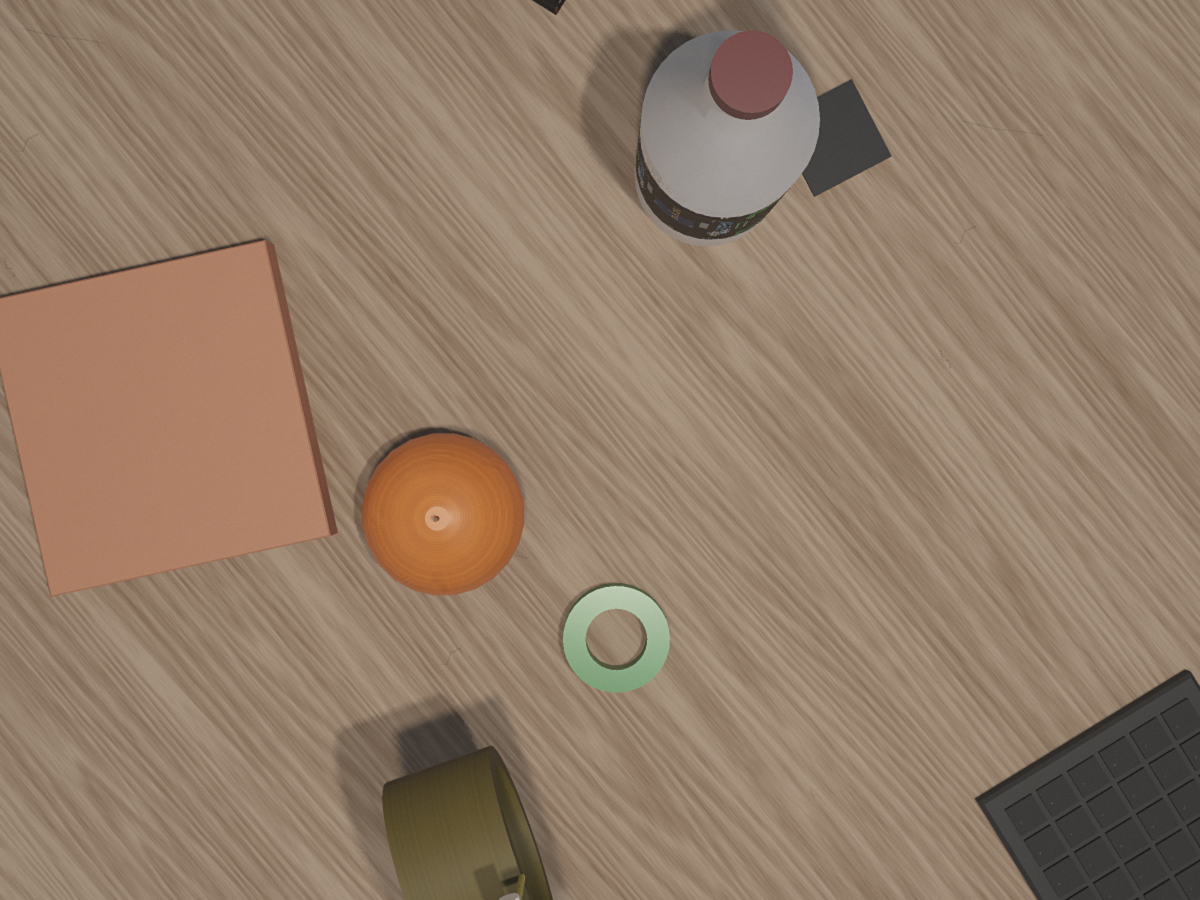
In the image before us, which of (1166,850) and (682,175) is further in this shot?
(1166,850)

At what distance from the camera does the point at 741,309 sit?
98.8 centimetres

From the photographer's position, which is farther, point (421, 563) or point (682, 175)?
point (421, 563)

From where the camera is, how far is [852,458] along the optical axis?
99.0 centimetres

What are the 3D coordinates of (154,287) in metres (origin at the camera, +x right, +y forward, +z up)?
(-0.228, 0.961, 0.083)

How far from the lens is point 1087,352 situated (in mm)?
988

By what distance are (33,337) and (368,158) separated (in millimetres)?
195

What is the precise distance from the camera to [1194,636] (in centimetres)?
99.2

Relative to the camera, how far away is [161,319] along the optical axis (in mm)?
961

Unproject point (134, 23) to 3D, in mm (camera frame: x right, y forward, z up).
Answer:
(-244, 986, 224)

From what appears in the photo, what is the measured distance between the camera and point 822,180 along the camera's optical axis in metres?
0.983

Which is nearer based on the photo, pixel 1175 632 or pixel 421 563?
pixel 421 563

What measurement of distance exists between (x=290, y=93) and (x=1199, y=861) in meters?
0.621

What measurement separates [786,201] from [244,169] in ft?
0.935

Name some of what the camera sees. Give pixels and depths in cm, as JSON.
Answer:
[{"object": "box", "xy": [162, 418], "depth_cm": 96.3}]

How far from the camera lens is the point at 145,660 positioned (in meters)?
0.993

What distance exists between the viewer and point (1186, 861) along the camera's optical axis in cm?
97.7

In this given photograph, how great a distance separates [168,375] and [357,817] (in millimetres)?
252
